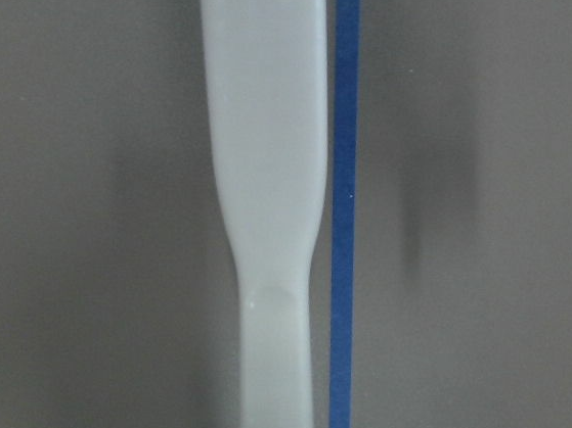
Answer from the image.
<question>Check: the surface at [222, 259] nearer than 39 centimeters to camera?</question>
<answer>Yes.</answer>
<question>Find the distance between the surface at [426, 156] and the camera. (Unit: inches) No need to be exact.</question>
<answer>That's 8 inches.</answer>
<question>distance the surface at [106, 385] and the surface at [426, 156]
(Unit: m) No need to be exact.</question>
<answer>Roughly 0.18 meters in a straight line.</answer>
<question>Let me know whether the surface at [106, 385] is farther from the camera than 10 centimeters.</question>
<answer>Yes.</answer>
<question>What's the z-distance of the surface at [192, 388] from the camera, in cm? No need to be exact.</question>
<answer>Roughly 22 centimeters.</answer>
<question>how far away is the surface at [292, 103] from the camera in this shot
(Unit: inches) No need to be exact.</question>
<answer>It's 6 inches away.</answer>
